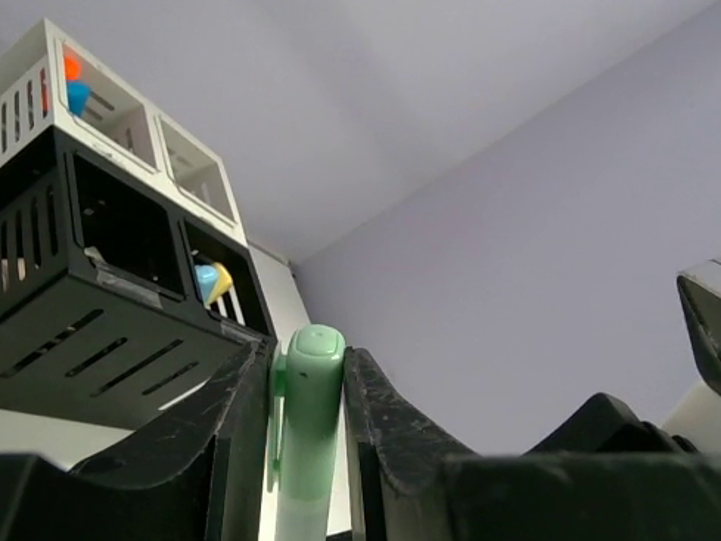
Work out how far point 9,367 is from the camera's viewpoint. 301 mm
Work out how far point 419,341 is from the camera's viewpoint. 866 mm
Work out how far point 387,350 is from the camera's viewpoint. 883 mm
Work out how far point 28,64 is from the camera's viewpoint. 378 mm
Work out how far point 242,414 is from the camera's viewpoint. 102 mm
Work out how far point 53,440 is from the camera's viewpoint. 354 mm
